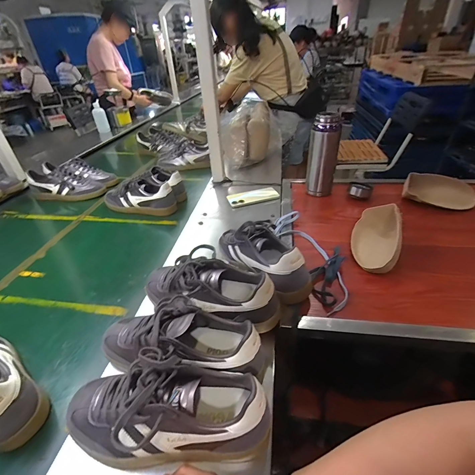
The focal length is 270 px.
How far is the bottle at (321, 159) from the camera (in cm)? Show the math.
Edge pixels: (329, 111), (316, 196)
Actual size parallel to the image plane: about 24.9 cm
Apparent size = sqrt((329 - 316)^2 + (196 - 111)^2) = 86 px
Depth = focal length * actual size / apparent size = 270 * 24.9 / 86 = 78.2 cm
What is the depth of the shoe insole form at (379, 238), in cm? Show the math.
Edge pixels: (377, 206), (377, 273)
Actual size parallel to the image plane: about 14.1 cm
Apparent size = 273 - 206 = 67 px
Depth = focal length * actual size / apparent size = 270 * 14.1 / 67 = 56.8 cm
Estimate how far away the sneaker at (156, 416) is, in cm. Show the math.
Edge pixels: (66, 416), (268, 403)
Actual size parallel to the image plane: about 24.5 cm
Apparent size = sqrt((268 - 66)^2 + (416 - 403)^2) = 202 px
Depth = focal length * actual size / apparent size = 270 * 24.5 / 202 = 32.7 cm
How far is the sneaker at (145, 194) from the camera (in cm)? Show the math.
Edge pixels: (104, 196), (177, 203)
Actual size parallel to the image plane: about 25.1 cm
Apparent size = sqrt((177 - 104)^2 + (203 - 196)^2) = 73 px
Depth = focal length * actual size / apparent size = 270 * 25.1 / 73 = 92.8 cm
